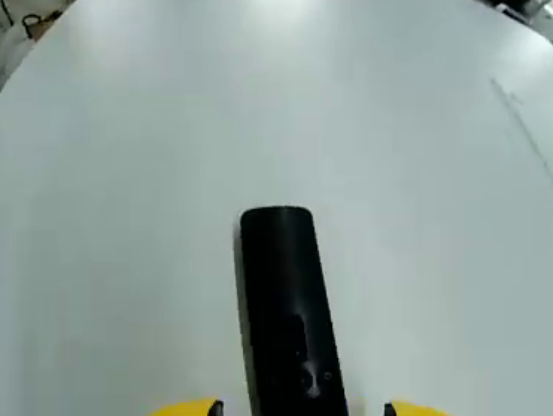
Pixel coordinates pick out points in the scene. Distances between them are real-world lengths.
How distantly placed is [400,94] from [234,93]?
0.459ft

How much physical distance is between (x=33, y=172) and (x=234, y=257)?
17.2cm

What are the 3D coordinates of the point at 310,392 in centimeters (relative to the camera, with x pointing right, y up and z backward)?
(1.3, -7.1, -10.5)

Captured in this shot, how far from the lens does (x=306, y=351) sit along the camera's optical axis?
115 mm

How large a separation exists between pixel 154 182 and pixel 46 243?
0.263 ft

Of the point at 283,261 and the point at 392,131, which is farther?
the point at 392,131

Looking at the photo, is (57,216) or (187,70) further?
(187,70)

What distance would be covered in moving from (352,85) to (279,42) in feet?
0.288

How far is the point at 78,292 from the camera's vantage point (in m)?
0.144

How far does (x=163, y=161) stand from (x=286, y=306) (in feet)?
0.405

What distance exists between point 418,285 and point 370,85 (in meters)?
0.175

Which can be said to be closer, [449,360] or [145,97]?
[449,360]

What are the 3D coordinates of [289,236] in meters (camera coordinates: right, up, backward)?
(0.006, -0.013, -0.143)

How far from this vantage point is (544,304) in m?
0.157

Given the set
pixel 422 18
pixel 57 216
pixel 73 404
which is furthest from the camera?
pixel 422 18

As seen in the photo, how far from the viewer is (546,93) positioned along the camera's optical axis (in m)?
0.337

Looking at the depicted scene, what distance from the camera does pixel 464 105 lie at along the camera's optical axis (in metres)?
0.259

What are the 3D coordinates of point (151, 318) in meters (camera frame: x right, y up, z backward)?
(-0.063, -0.053, -0.141)

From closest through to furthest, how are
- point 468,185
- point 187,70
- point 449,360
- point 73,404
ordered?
1. point 73,404
2. point 449,360
3. point 468,185
4. point 187,70

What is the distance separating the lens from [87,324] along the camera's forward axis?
0.445 ft

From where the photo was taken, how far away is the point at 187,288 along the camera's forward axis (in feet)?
0.495

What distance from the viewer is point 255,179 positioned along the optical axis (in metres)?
0.188

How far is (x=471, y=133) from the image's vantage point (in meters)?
0.237
